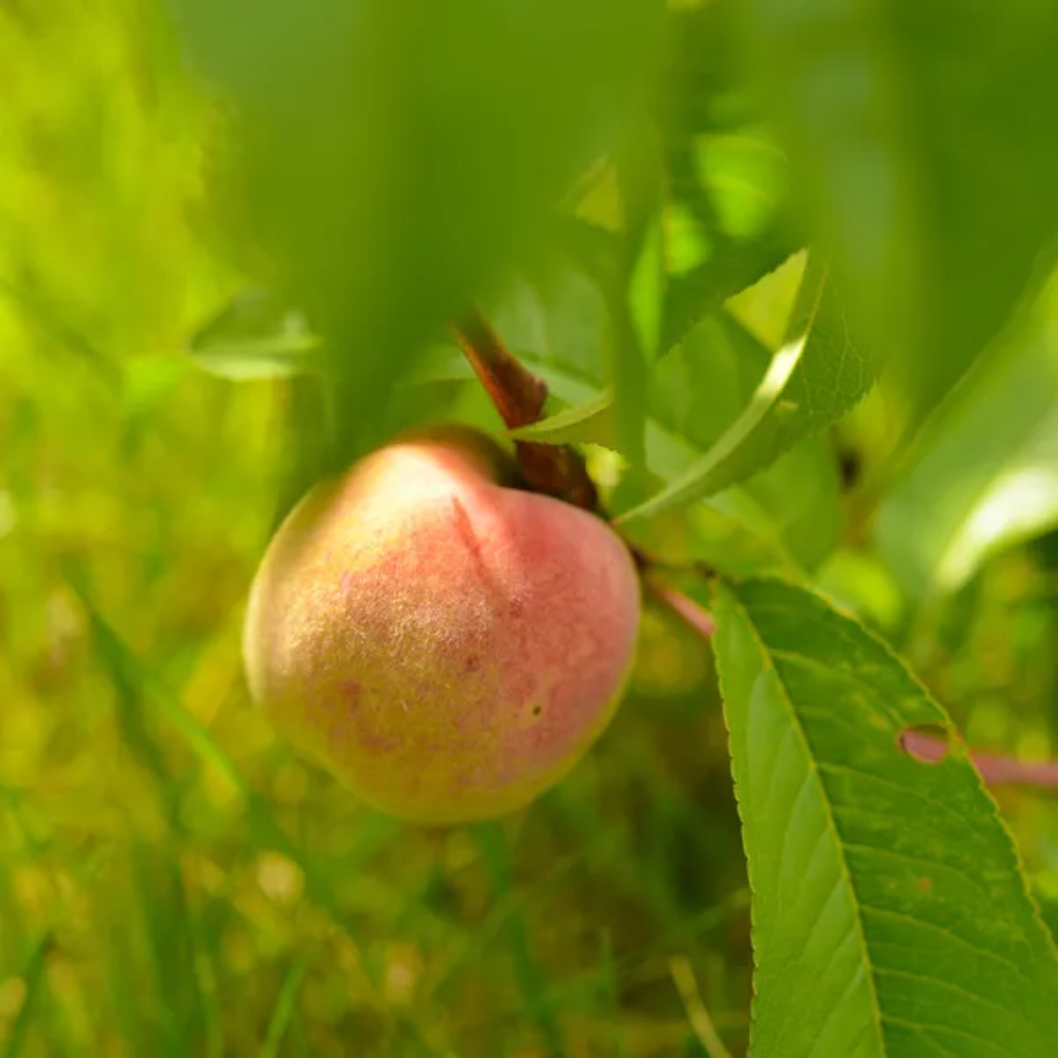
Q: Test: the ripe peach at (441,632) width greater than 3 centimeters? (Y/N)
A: Y
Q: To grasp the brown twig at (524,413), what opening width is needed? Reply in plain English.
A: It measures about 0.7 centimeters.
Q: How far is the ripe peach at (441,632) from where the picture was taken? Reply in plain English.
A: The depth is 28.6 centimeters.
